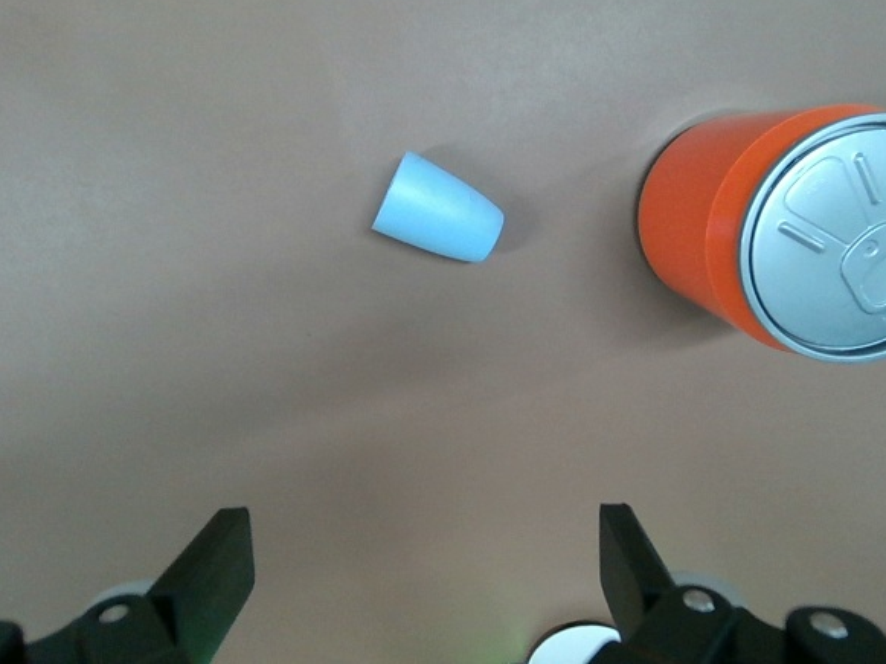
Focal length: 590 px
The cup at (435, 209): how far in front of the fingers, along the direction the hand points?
The cup at (435, 209) lies ahead of the gripper tips, along the gripper axis, by 36.3 centimetres.

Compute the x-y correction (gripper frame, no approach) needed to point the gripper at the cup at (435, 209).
The alignment correction needed for the cup at (435, 209) in the gripper's own frame is 1.2 centimetres to the left and 9.7 centimetres up.

